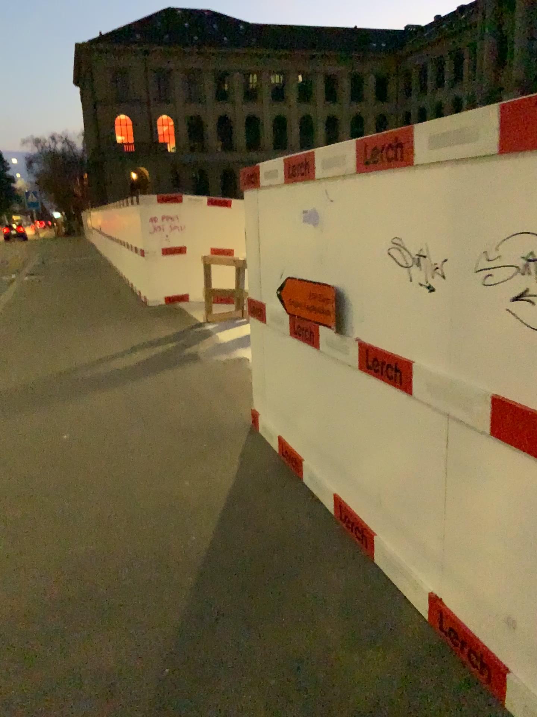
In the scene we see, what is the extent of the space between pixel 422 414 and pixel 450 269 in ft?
2.15

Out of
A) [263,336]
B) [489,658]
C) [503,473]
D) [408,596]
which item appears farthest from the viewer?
[263,336]

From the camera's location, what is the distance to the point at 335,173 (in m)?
3.06

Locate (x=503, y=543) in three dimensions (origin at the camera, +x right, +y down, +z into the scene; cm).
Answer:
(83, 68, 211)

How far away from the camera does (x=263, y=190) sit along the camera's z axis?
4.14 m

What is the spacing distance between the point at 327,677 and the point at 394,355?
136 centimetres

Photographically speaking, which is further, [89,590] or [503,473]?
[89,590]

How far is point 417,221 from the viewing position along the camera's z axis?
240 cm

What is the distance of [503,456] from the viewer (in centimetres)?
206

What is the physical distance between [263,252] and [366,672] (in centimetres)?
281

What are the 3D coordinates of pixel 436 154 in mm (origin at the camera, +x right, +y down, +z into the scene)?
(619, -718, 2182)

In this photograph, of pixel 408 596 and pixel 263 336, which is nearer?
pixel 408 596

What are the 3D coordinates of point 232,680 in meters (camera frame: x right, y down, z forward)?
(-0.14, 1.31, 2.37)

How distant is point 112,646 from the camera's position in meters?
2.59

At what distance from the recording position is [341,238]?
3.08 metres

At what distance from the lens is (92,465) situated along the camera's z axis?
449 cm

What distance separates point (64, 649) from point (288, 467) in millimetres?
2013

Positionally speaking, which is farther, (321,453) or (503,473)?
(321,453)

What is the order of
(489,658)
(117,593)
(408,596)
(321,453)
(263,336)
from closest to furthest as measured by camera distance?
(489,658) < (408,596) < (117,593) < (321,453) < (263,336)

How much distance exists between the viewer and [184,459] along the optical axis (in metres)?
4.49

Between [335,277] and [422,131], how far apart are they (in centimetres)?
110

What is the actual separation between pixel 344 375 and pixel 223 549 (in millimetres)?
1159

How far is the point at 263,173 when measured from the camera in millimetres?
4145
